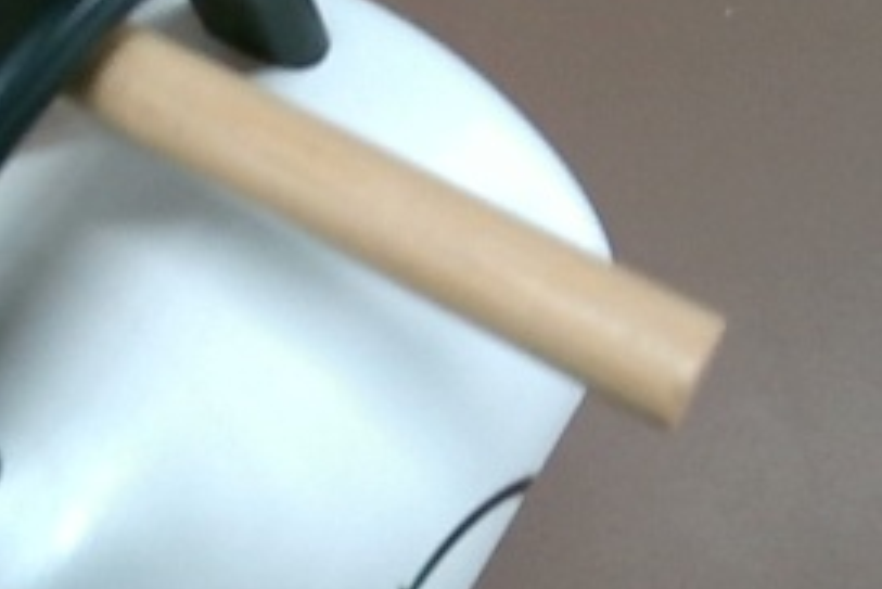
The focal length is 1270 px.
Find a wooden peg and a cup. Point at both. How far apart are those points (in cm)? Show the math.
Wooden peg: pixel (392, 226), depth: about 10.1 cm
Cup: pixel (265, 466), depth: about 12.9 cm
Gap in the image plane: about 2.6 cm
Depth gap = 12.9 - 10.1 = 2.8 cm
Distance = sqrt(gap in the image plane^2 + depth gap^2) = sqrt(2.6^2 + 2.8^2) = 3.8 cm
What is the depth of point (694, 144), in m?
0.507
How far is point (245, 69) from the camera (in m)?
0.138
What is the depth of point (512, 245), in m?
0.099
